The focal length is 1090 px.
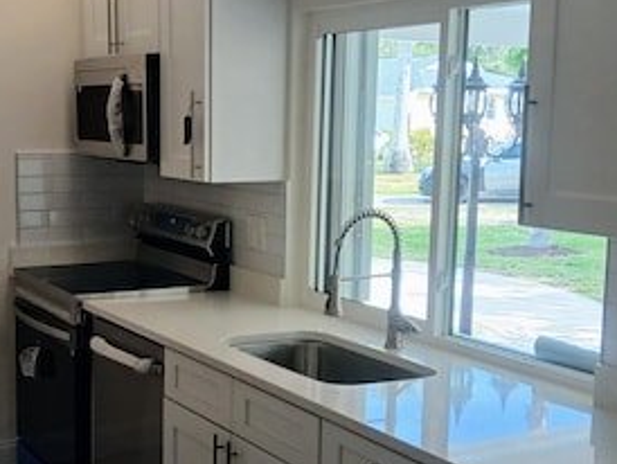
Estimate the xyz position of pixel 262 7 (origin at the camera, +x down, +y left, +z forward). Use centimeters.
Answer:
(-77, 16, 380)

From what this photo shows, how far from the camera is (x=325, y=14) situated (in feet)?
12.4

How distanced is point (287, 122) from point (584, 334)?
1435mm

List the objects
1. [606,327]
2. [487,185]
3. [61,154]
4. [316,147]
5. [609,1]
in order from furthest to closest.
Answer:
1. [61,154]
2. [316,147]
3. [487,185]
4. [606,327]
5. [609,1]

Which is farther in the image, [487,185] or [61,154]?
[61,154]

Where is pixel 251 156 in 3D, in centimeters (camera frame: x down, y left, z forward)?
(-26, 20, 383)

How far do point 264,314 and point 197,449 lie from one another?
69cm

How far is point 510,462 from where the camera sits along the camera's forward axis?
217 centimetres

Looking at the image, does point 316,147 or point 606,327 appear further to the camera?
point 316,147

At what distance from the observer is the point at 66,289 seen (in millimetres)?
4008

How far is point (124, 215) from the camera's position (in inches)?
190

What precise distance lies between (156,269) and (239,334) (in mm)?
1279

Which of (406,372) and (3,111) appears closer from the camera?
(406,372)

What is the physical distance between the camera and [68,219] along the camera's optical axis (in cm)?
468

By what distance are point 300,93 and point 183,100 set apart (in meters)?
0.42

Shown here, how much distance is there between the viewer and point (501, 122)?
3.17 m

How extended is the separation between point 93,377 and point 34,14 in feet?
5.36

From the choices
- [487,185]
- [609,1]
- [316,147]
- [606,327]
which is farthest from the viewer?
[316,147]

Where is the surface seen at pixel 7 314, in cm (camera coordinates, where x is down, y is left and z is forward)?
(35, 129, 458)

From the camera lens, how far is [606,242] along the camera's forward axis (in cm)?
269

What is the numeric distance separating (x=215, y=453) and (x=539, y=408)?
0.96 m

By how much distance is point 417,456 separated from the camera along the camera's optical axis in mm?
2269

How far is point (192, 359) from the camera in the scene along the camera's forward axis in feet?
10.5
